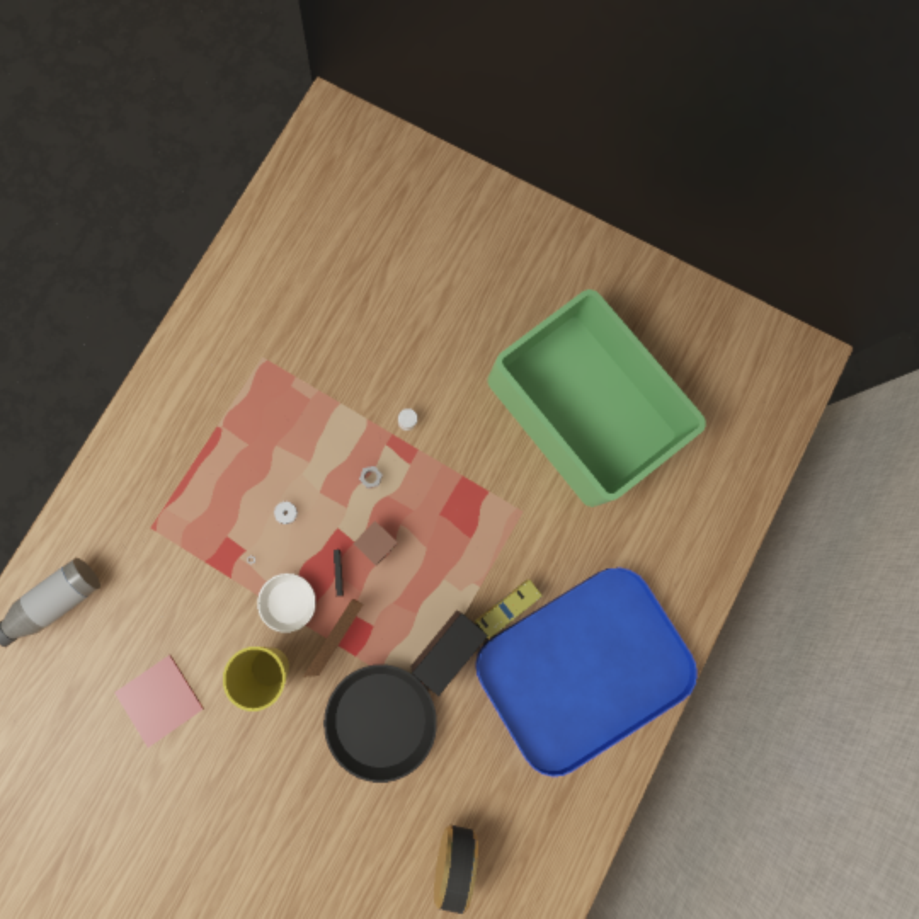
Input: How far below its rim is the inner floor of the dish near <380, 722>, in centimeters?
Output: 1.7
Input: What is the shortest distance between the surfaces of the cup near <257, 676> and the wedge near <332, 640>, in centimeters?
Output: 1.9
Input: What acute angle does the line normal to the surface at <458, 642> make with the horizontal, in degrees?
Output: 90
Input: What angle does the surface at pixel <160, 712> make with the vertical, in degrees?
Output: 90
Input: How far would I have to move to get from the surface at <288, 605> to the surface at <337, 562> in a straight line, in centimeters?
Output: 8.4
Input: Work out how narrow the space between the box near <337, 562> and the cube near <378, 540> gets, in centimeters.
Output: 1.9
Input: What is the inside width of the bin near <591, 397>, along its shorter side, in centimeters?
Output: 14.4
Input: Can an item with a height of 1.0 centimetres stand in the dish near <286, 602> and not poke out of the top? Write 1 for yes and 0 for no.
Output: 1
